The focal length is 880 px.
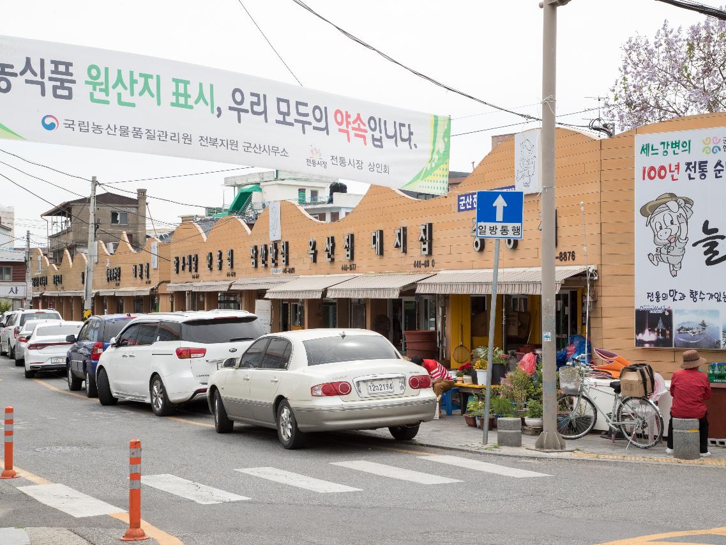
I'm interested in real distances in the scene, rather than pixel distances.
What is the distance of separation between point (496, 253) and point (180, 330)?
6.37 meters

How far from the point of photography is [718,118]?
1363 centimetres

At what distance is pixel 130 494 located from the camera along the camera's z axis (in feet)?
23.2

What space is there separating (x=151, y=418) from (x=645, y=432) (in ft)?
28.4

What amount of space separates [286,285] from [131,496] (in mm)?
20690

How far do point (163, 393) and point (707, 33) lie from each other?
23.3 meters

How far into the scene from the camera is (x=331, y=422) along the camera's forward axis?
11282mm

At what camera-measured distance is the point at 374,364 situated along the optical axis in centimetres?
1177

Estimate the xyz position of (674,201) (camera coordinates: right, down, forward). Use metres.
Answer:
(5.06, -1.15, 14.23)

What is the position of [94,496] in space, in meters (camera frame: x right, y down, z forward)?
(-2.73, 2.28, 9.02)

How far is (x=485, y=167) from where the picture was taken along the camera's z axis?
19.3 metres

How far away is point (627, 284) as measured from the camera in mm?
15088

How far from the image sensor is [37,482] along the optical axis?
387 inches

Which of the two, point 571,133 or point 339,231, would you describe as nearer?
point 571,133

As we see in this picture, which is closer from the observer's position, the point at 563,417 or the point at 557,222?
the point at 563,417

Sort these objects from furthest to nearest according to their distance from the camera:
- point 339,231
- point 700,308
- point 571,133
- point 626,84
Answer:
point 626,84
point 339,231
point 571,133
point 700,308

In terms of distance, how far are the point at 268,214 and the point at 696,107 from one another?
15.5 metres

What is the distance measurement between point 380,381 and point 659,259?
571 centimetres

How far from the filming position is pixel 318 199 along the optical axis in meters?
65.8

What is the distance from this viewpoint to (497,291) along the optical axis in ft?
54.3

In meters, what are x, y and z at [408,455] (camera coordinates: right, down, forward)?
(0.60, 2.39, 11.49)

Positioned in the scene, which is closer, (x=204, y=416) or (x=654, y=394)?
(x=654, y=394)

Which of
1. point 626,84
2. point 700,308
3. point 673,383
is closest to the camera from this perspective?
point 673,383
